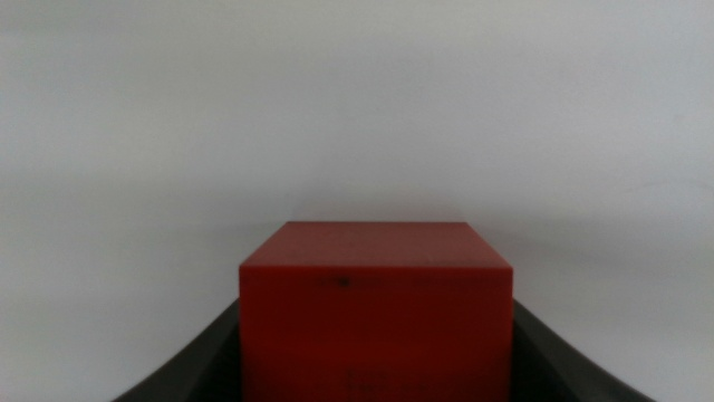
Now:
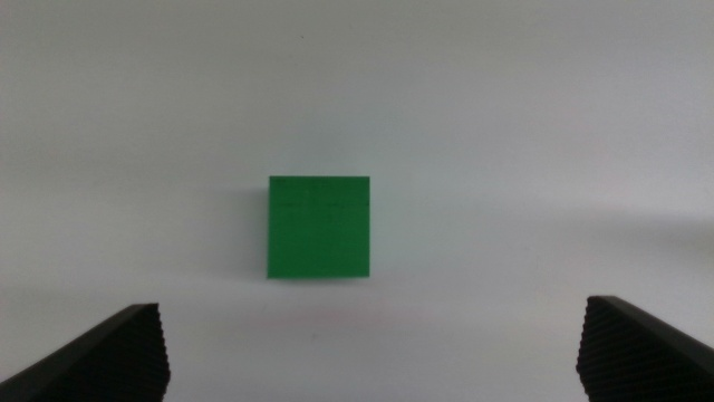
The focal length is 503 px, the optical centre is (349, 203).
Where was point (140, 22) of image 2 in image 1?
out of view
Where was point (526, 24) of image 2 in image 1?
out of view
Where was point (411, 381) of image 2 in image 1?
out of view
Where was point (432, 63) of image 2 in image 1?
out of view
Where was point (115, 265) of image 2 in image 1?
out of view
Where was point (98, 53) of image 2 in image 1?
out of view
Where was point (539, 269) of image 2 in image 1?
out of view
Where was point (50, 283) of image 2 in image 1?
out of view
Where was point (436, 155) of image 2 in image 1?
out of view
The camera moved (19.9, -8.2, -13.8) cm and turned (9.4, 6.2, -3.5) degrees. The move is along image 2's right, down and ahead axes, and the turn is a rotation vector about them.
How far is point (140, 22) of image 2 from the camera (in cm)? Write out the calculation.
Match in image 1: out of view, so can't triangulate
Depth ≈ 28.5 cm
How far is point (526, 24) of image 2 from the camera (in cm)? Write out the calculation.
Match in image 1: out of view, so can't triangulate
Depth ≈ 30.3 cm
